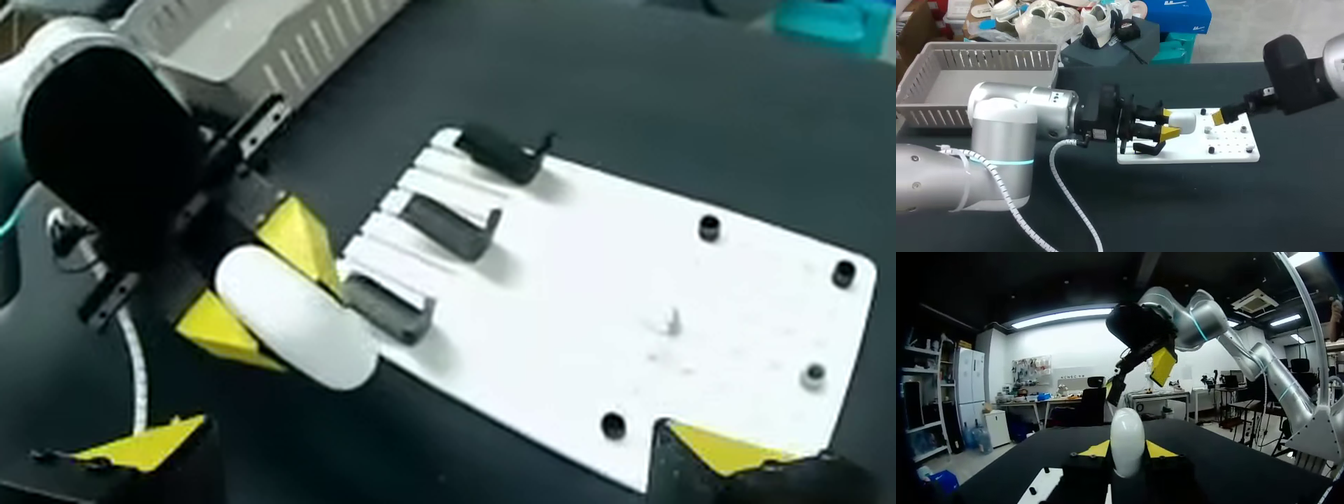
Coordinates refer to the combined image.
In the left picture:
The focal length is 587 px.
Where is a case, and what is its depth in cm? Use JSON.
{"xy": [302, 321], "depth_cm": 16.1}
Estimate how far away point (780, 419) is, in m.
0.23
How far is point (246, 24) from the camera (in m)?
0.67
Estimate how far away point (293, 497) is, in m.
0.29
